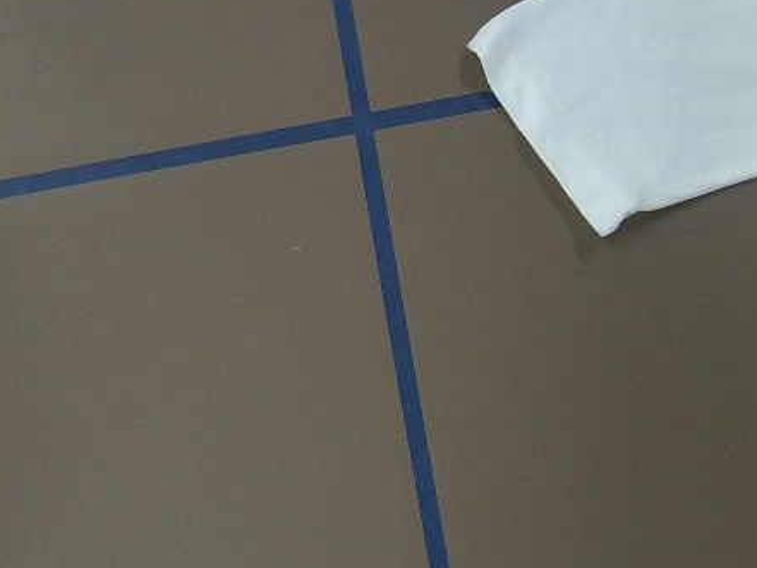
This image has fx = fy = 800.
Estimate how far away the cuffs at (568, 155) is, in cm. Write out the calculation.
Physical span ≈ 12.3 cm
Opposite edges: (477, 35), (619, 222)
Span in the image = √((619 − 477)² + (222 − 35)²) = 235 px
Distance from the camera = focal length × physical span / span in the image = 800 × 12.3 / 235 = 41.9 cm
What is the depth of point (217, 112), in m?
0.432
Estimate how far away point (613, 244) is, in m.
0.417
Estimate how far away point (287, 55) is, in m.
0.431
